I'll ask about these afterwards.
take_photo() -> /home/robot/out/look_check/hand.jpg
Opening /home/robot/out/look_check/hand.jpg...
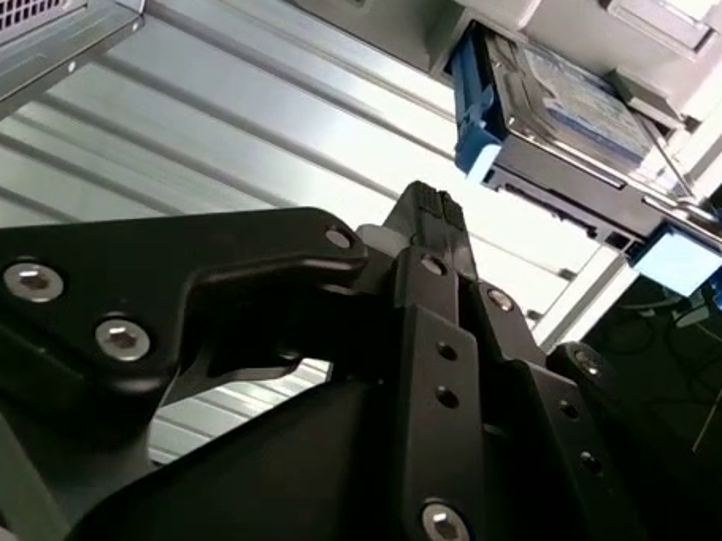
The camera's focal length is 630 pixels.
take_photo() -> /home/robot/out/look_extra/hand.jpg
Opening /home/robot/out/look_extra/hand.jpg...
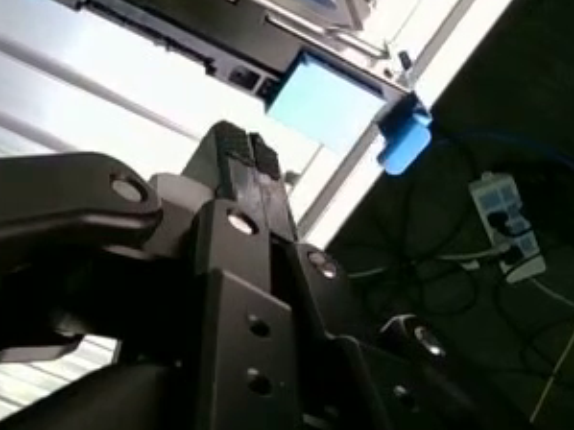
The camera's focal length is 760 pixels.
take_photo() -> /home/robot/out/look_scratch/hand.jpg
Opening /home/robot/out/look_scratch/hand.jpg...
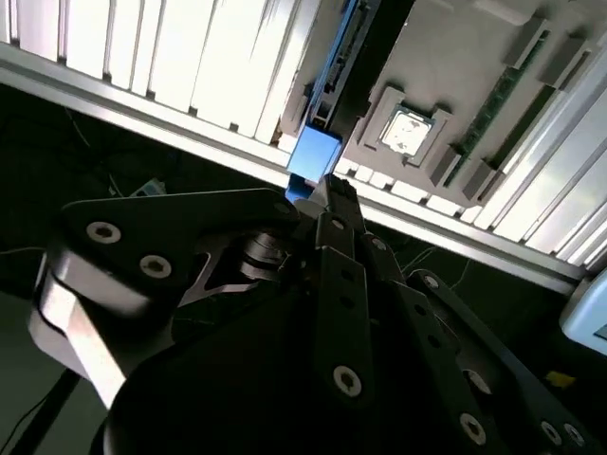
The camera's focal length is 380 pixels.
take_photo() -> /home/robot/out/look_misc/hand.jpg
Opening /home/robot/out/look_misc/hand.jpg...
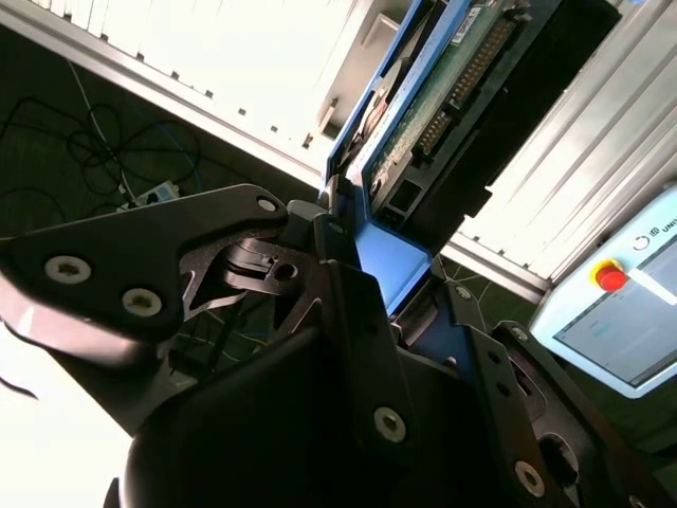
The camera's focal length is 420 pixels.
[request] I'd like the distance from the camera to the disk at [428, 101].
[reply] around 133 millimetres
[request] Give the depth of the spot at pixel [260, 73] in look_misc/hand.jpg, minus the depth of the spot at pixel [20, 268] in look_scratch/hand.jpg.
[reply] -1085 millimetres
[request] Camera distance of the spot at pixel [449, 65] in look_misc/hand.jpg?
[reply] around 129 millimetres
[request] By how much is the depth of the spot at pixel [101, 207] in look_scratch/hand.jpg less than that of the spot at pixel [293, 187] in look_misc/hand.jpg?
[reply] 1309 millimetres
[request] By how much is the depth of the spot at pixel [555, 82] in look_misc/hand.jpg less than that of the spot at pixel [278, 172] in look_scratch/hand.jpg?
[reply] 260 millimetres
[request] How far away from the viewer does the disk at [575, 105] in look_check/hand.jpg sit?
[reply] around 258 millimetres
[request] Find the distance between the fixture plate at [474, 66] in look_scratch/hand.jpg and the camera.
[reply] around 303 millimetres
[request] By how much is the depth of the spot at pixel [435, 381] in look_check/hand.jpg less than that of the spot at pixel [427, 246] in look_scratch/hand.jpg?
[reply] 1322 millimetres
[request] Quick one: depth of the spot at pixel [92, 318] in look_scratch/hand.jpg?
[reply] around 72 millimetres
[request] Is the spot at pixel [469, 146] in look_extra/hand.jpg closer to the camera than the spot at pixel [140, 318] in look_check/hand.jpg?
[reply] no
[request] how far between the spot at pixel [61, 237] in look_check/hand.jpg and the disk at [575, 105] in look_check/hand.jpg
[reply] around 227 millimetres
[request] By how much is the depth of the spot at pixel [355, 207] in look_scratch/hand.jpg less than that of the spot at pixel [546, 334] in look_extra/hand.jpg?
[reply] 1424 millimetres
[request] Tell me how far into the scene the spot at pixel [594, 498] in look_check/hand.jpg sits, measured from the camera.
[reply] around 77 millimetres
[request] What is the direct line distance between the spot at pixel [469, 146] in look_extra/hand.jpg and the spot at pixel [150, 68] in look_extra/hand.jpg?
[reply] around 1054 millimetres
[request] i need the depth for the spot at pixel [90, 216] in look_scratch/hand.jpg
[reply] around 77 millimetres
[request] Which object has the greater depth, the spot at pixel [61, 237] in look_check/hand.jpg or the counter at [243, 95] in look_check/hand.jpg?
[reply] the counter at [243, 95] in look_check/hand.jpg
